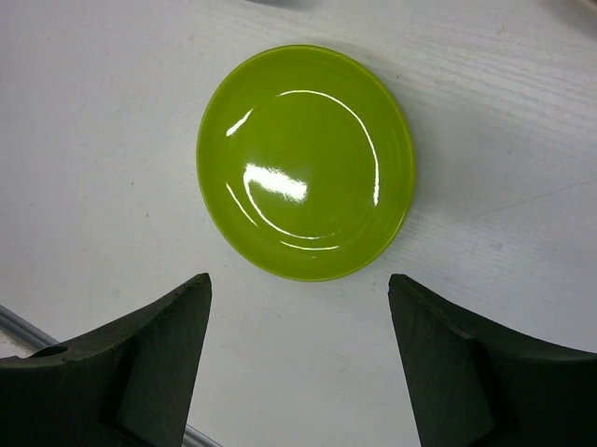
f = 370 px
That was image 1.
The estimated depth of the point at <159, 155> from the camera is 29 cm.
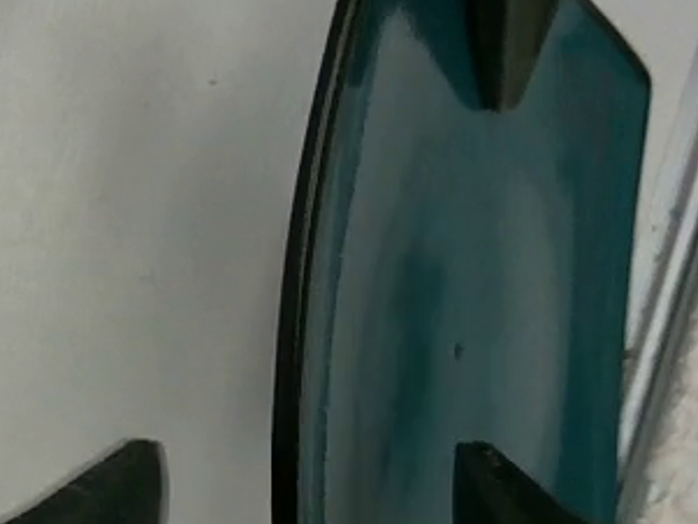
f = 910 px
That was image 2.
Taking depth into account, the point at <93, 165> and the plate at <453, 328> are 23 cm apart.
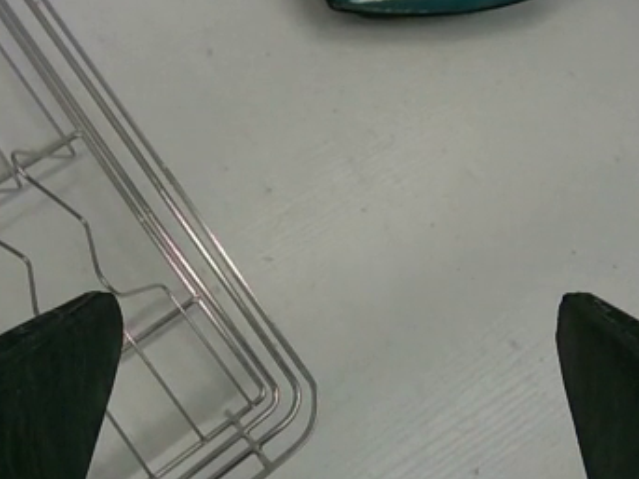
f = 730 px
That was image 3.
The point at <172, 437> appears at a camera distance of 40 cm.
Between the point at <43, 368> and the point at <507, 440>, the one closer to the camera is the point at <43, 368>.
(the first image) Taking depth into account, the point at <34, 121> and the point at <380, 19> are 32 cm apart.
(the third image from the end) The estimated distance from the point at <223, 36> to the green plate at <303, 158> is 10 cm.
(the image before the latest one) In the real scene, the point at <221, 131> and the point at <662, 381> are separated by 24 cm, point to point.
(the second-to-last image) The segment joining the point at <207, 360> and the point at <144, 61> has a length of 12 cm.
